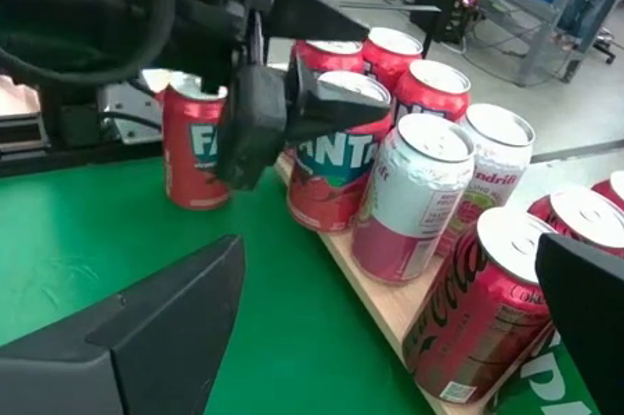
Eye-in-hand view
The way the red can at pixel (193, 107) must go, vertically in the frame, to land at the silver-and-red can at pixel (482, 316) is down.
The side of the image the silver-and-red can at pixel (482, 316) must move toward to reach the red can at pixel (193, 107) is the left.
toward the silver-and-red can at pixel (482, 316), the camera-relative depth direction for the red can at pixel (193, 107): closer
